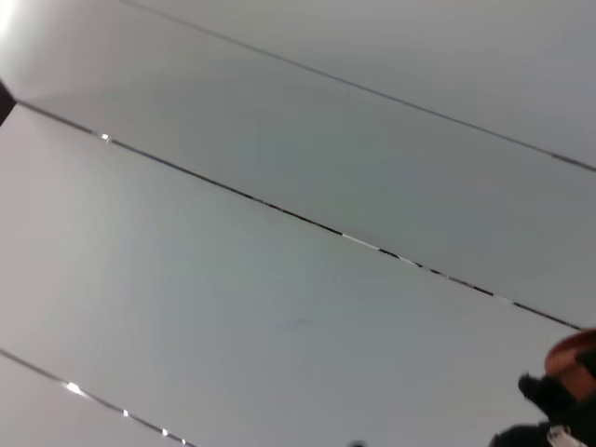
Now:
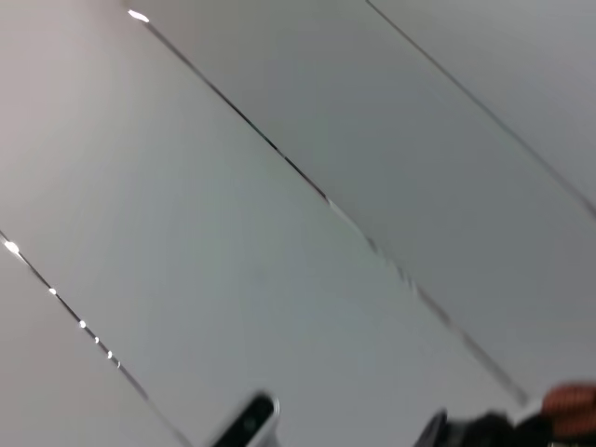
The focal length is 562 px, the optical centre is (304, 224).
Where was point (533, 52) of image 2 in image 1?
[440, 51]
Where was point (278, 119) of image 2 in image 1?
[258, 180]
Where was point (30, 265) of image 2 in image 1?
[96, 398]
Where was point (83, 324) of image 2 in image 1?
[165, 432]
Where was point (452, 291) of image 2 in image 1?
[474, 267]
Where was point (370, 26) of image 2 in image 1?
[299, 79]
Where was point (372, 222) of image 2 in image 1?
[377, 234]
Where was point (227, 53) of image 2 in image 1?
[191, 142]
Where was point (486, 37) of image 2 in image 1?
[397, 54]
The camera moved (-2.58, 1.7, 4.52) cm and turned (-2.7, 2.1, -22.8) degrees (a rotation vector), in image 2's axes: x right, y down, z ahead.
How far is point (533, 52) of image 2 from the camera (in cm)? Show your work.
Same point in image 1: (440, 51)
Lens distortion: small
Corrected for the turn = (440, 51) rotated by (2.7, -2.1, 22.8) degrees = (482, 87)
Shift in x = 482 - 533 = -51 px
Pixels from centre = 482 - 304 = 178 px
Depth = (focal length * move right - pixels from centre * move ahead) / shift = (562 * (-2.58) - 178 * 4.52) / (-51) = (-1449.96 - 804.56) / (-51) = -2254.52 / (-51) = 44.2 cm
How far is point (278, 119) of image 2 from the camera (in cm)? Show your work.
Same point in image 1: (258, 180)
Lens distortion: small
Corrected for the turn = (258, 180) rotated by (2.7, -2.1, 22.8) degrees = (264, 135)
Shift in y = 135 - 119 = 16 px
Pixels from centre = 135 - 224 = -89 px
Depth = (focal length * move down - pixels from centre * move ahead) / shift = (562 * 1.7 - (-89) * 4.52) / 16 = (955.4 - (-402.28)) / 16 = 1357.68 / 16 = 84.9 cm
